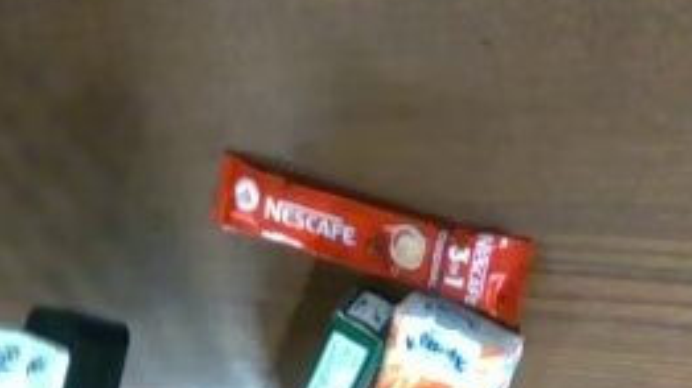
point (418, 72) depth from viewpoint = 0.36 m
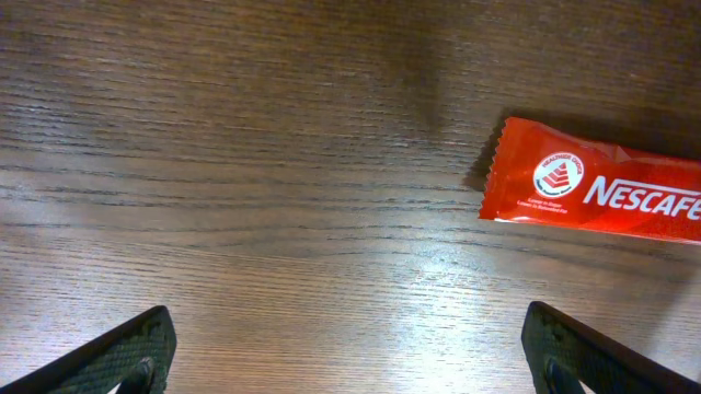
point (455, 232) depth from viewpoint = 0.13 m
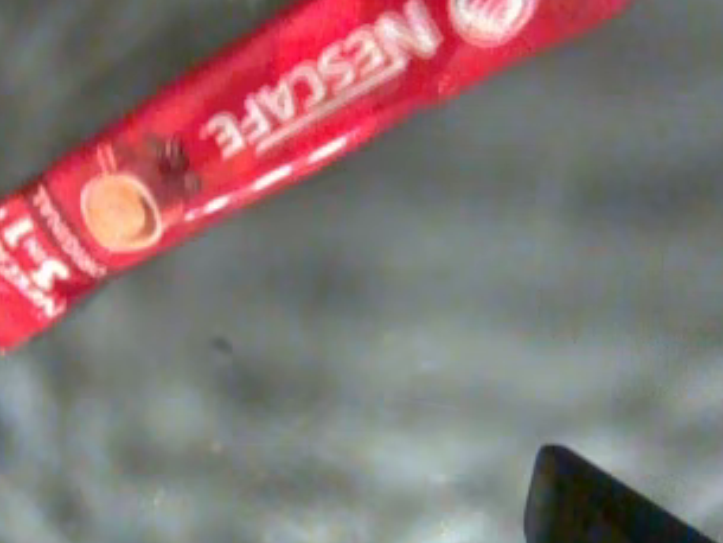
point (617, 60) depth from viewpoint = 0.15 m
